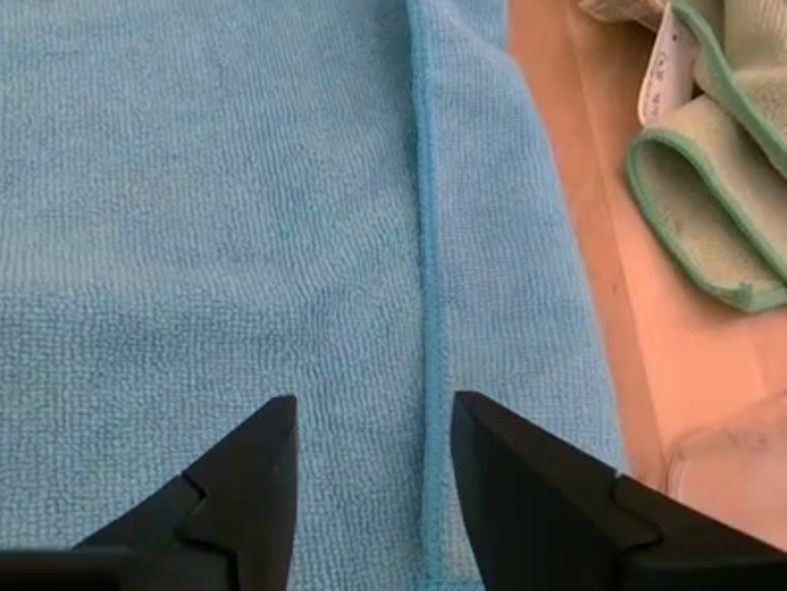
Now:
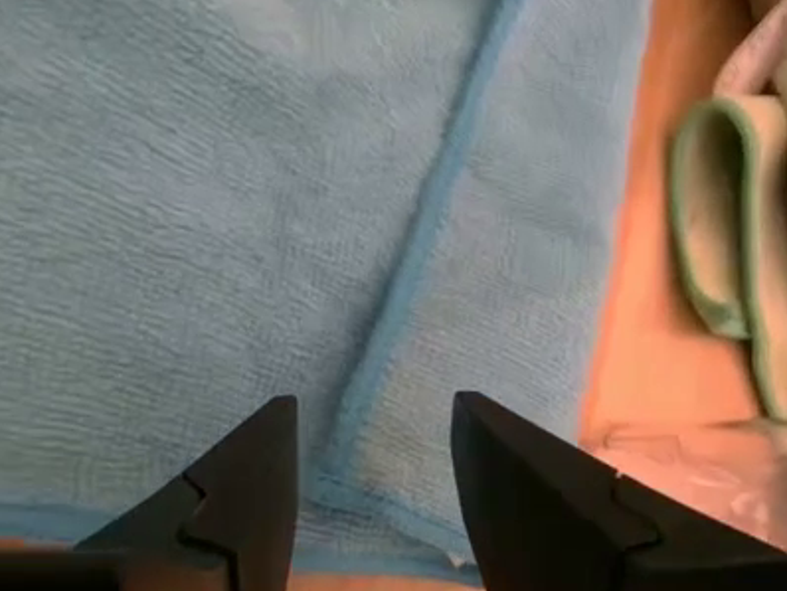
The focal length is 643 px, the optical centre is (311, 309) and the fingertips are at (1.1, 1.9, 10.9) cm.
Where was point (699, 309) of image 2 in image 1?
[723, 299]
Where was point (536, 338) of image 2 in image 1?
[554, 409]
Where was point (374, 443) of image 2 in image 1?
[456, 541]
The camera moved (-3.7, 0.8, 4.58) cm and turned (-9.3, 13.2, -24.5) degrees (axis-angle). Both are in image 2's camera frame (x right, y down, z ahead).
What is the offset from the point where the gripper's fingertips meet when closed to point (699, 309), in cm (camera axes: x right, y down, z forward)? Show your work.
Same point in image 1: (723, 299)
Lens distortion: small
Corrected for the turn = (723, 299) rotated by (9.3, -13.2, 24.5) degrees = (533, 328)
Shift in x = 533 − 699 = -166 px
Pixels from centre = 533 − 311 = 222 px
Depth = (focal length × move right − pixels from centre × move ahead) ÷ shift = (643 × (-3.7) − 222 × 4.58) ÷ (-166) = (-2379.1 − 1016.76) ÷ (-166) = -3395.86 ÷ (-166) = 20.5 cm
Right of the camera = (x − centre x) × depth ÷ focal length = (699 − 311) × 20.5 ÷ 643 = 12.4 cm
Down from the camera = (y − centre y) × depth ÷ focal length = (309 − 309) × 20.5 ÷ 643 = 0.0 cm
From the fingertips = (right, down, depth) − fingertips = (12.4, 0.0, 20.5) − (1.1, 1.9, 10.9) = (11.3, -1.9, 9.6) cm
Would closing now pinch that exact spot? no
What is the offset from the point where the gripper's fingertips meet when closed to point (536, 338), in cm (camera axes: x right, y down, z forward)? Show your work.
Same point in image 1: (554, 409)
Lens distortion: small
Corrected for the turn = (554, 409) rotated by (9.3, -13.2, 24.5) degrees = (360, 359)
Shift in x = 360 − 536 = -176 px
Pixels from centre = 360 − 311 = 49 px
Depth = (focal length × move right − pixels from centre × move ahead) ÷ shift = (643 × (-3.7) − 49 × 4.58) ÷ (-176) = (-2379.1 − 224.42) ÷ (-176) = -2603.52 ÷ (-176) = 14.8 cm
Right of the camera = (x − centre x) × depth ÷ focal length = (536 − 311) × 14.8 ÷ 643 = 5.2 cm
Down from the camera = (y − centre y) × depth ÷ focal length = (338 − 309) × 14.8 ÷ 643 = 0.7 cm
From the fingertips = (right, down, depth) − fingertips = (5.2, 0.7, 14.8) − (1.1, 1.9, 10.9) = (4.1, -1.2, 3.9) cm
Would closing now pinch that exact spot? no
